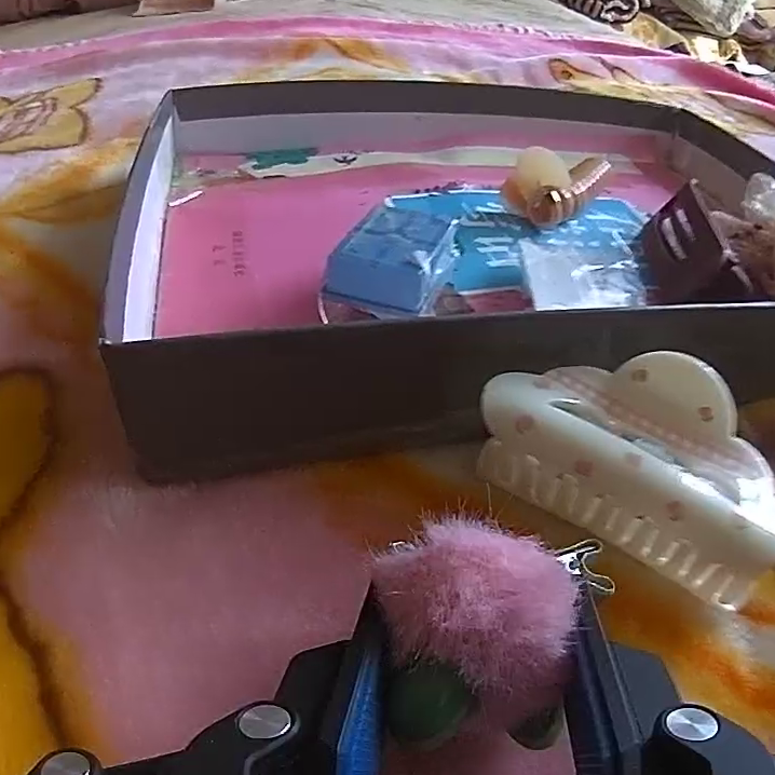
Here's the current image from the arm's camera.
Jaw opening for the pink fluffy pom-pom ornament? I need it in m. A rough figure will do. 0.03 meters
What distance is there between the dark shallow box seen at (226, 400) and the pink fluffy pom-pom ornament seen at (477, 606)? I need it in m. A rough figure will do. 0.07 meters
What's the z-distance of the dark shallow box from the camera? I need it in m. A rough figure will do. 0.14 meters
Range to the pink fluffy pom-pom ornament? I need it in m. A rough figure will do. 0.10 meters
